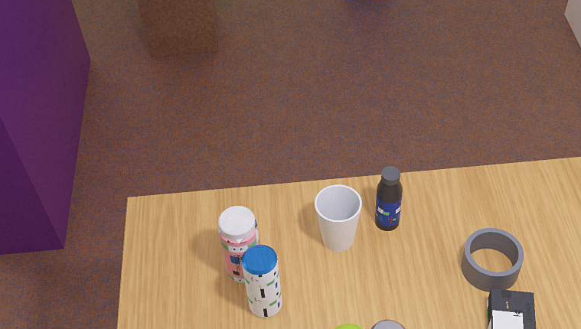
**Question:** the depth at the cup near column 337, row 209 (cm)? Round it.
**Answer:** 128 cm

**Question:** How far away does the can near column 262, row 280 sit from the point where this was shot (cm)? Round it.
**Answer:** 112 cm

**Question:** If I'm looking through this camera, how far away is the jar near column 236, row 238 (cm)? Round it.
**Answer:** 115 cm

**Question:** Measure the straight-line distance from the cup near column 337, row 209 to point column 265, row 227. Measure in cm. Round it.
**Answer:** 13 cm

**Question:** What's the distance from my viewpoint to point column 451, row 55 (cm)? Round it.
**Answer:** 277 cm

**Question:** Less than 50 cm between the lens and point column 506, row 247?
**Answer:** no

**Question:** Which of point column 270, row 223 or point column 139, row 187 is the shorter distance from the camera?
**Answer:** point column 270, row 223

**Question:** farther from camera: point column 265, row 227 than point column 419, row 115?
**Answer:** no

